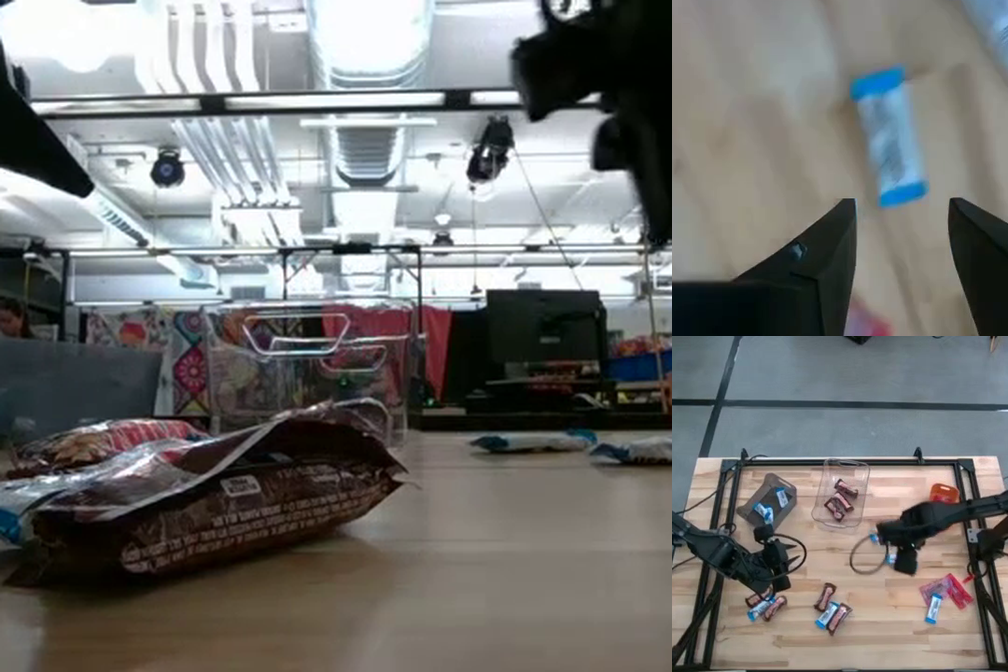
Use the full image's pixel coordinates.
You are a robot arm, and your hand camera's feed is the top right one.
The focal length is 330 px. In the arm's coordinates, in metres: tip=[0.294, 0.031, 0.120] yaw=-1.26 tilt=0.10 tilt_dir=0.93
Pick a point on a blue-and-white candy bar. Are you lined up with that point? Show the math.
Blue-and-white candy bar: pixel (888, 138)
Going straight down, the gripper lands at: (905, 140)
Offset right in the picture ~ -0.012 m
Offset up in the picture ~ 0.002 m
Picture right, in the arm's axes = (cos(yaw), sin(yaw)) = (cos(-1.26), sin(-1.26)) = (0.306, -0.952)
Picture up, in the arm's axes = (-sin(yaw), cos(yaw)) = (0.952, 0.306)
Move = offset right * picture right + offset up * picture up = -0.012 * (0.306, -0.952) + 0.002 * (0.952, 0.306) = (-0.002, 0.012) m
New position = tip + move = (0.294, 0.031) + (-0.002, 0.012) = (0.292, 0.043) m
Length of the move = sqrt((-0.002)**2 + 0.012**2) = 0.012 m
Lined up (within 0.02 m)? 0.012 < 0.02, so yes
